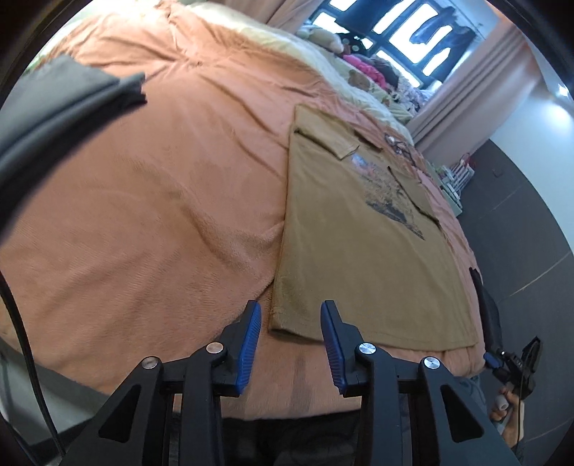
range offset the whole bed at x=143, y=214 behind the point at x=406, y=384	8.4 cm
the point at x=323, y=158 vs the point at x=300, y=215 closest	the point at x=300, y=215
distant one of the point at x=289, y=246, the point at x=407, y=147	the point at x=407, y=147
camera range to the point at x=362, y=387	6.2 cm
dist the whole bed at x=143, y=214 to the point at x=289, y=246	13.2 cm
